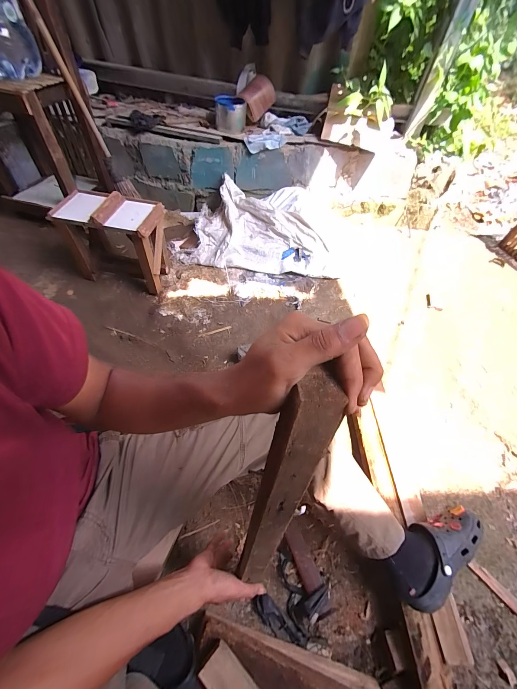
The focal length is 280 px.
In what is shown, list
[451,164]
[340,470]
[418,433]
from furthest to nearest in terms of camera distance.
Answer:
[451,164] → [418,433] → [340,470]

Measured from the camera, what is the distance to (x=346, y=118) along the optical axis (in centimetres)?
131.5

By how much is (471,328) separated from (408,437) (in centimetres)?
67.8

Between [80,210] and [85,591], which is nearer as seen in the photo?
[85,591]

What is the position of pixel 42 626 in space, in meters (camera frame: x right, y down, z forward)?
(-0.259, 0.338, 0.331)

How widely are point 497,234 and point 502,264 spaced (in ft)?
0.911

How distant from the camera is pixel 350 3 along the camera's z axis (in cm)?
106.4

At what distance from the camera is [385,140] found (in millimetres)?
1377

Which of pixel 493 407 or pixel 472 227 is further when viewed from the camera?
pixel 472 227

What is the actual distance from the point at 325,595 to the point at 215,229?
4.558ft

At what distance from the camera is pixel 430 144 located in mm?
1403

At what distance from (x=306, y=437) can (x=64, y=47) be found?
5.582 ft

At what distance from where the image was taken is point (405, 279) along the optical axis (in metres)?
1.365

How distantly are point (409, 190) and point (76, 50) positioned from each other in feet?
6.784

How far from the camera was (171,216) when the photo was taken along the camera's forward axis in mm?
1560

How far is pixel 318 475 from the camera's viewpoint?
1.871 ft

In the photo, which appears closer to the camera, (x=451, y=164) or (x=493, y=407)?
(x=493, y=407)

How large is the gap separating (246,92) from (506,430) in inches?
72.59

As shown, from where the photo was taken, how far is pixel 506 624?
0.664 metres

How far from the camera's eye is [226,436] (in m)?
0.514

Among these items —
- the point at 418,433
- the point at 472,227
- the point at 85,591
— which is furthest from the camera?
the point at 472,227

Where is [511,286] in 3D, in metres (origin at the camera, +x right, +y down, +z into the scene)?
(1.287, -0.297, 1.404)

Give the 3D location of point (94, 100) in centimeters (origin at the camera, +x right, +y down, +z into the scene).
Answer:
(-89.3, -133.2, 150.3)
